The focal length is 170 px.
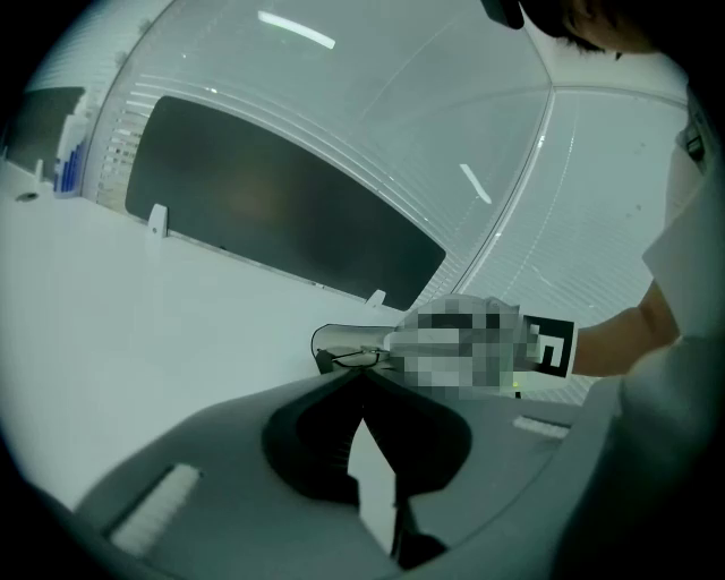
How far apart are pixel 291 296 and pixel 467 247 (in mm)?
595

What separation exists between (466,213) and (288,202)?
1.702 ft

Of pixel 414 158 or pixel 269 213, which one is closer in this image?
pixel 269 213

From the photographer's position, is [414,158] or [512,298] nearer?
[414,158]

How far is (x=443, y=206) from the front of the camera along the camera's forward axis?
1.450 ft

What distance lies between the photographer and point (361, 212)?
34.0 cm

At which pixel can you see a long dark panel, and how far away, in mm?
(284, 216), 299 mm

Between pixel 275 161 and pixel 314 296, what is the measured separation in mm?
271

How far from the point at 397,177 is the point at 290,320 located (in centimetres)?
37.9

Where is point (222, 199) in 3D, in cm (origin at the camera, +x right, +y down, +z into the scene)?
(-25.8, -16.1, 24.3)

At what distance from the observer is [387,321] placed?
459 millimetres

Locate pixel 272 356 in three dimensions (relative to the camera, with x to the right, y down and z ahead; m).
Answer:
(-0.122, 0.094, 0.207)

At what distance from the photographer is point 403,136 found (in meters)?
0.309

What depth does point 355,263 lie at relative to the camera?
0.394 meters

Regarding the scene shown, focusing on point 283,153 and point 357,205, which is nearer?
point 283,153

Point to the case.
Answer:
(337,343)

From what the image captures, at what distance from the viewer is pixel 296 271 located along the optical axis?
0.360m

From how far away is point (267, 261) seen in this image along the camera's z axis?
1.077 ft

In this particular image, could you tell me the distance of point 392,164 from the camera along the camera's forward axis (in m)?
0.337
